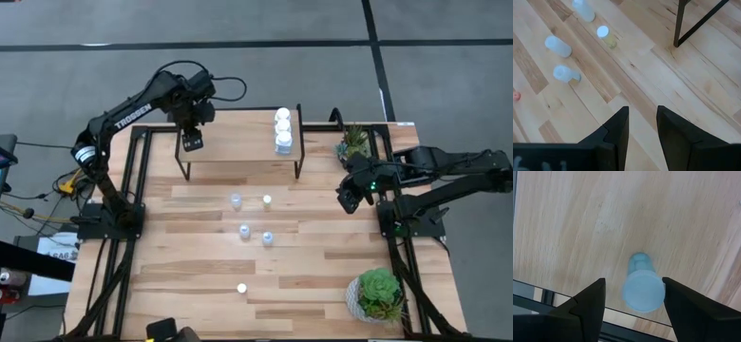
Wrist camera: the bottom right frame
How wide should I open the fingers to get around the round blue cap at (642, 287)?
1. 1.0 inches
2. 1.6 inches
1
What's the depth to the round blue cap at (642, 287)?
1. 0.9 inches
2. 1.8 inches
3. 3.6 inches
3
